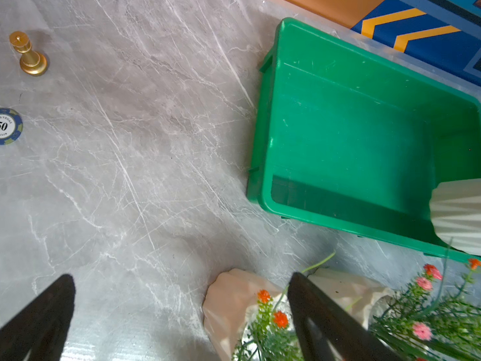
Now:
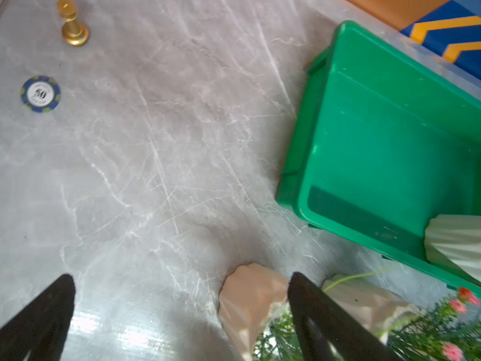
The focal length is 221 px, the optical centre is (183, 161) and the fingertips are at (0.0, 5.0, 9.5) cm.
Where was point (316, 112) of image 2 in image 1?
[269, 106]
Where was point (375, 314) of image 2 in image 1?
[354, 303]
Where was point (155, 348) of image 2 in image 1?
out of view
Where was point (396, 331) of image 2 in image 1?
[378, 317]
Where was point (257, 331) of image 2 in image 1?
[235, 338]
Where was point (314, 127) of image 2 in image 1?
[268, 121]
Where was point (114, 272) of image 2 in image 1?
[91, 298]
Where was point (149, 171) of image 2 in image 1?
[120, 190]
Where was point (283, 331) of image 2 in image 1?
[262, 335]
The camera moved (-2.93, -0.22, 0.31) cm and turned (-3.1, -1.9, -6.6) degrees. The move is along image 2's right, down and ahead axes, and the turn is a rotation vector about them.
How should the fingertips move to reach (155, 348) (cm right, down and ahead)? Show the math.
In image 1: out of view, so can't triangulate
Estimated depth ≈ 24.5 cm
Right of the camera ≈ -3.1 cm
Down from the camera ≈ 19.5 cm
From the fingertips = (right, down, depth) - fingertips = (-3.1, 19.5, 24.5) - (0.0, 5.0, 9.5) = (-3.1, 14.5, 15.0) cm
Between the fingers? no
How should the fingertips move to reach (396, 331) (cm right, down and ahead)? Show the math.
In image 1: (378, 317)
Lens distortion: small
Corrected for the turn = (378, 317) rotated by (3.1, 1.9, 6.6) degrees = (365, 325)
Disparity in x = 365 - 396 = -31 px
Pixels from centre = 365 - 183 = 182 px
Depth = (focal length × move right - pixels from centre × move ahead) / disparity = (221 × (-2.93) - 182 × 0.31) / (-31) = (-647.53 - 56.42) / (-31) = -703.95 / (-31) = 22.7 cm
Right of the camera ≈ 22.0 cm
Down from the camera ≈ 16.4 cm
From the fingertips = (right, down, depth) - fingertips = (22.0, 16.4, 22.7) - (0.0, 5.0, 9.5) = (22.0, 11.4, 13.2) cm
Between the fingers? no
